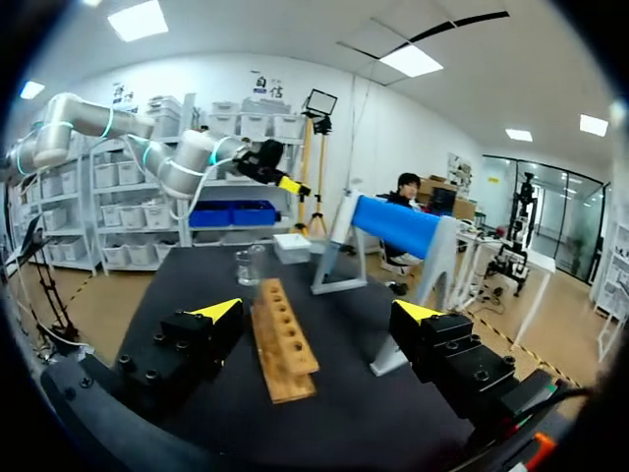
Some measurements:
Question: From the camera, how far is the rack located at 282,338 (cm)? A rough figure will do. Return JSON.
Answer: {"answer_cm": 26}

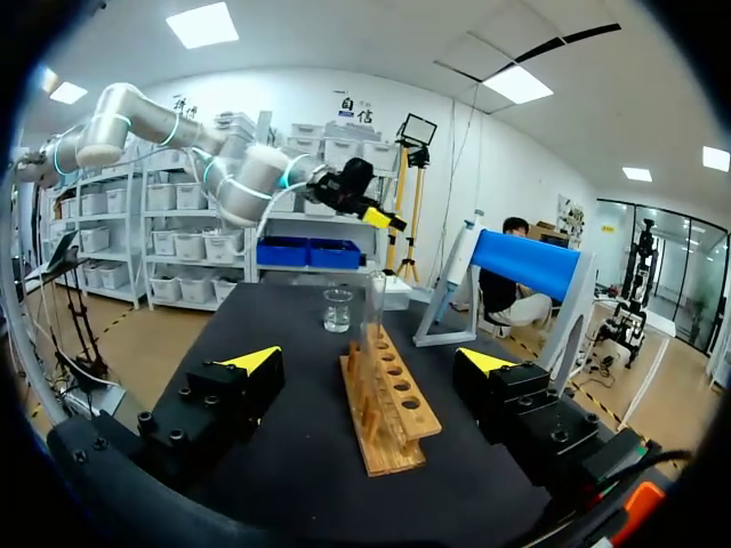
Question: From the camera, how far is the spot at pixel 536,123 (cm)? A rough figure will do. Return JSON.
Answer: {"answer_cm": 228}

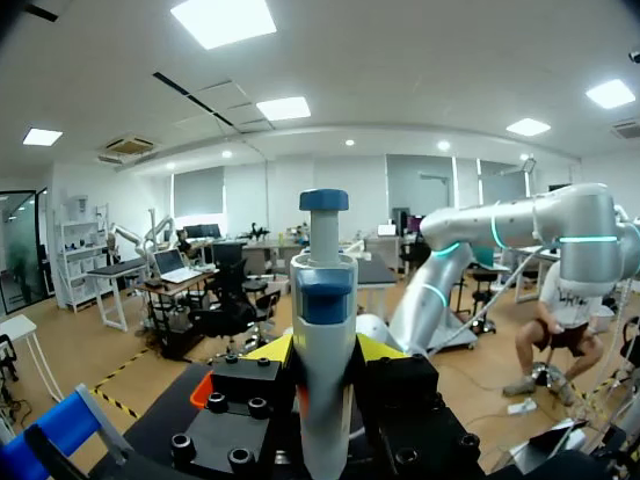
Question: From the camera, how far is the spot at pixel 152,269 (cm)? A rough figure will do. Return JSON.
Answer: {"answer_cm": 239}

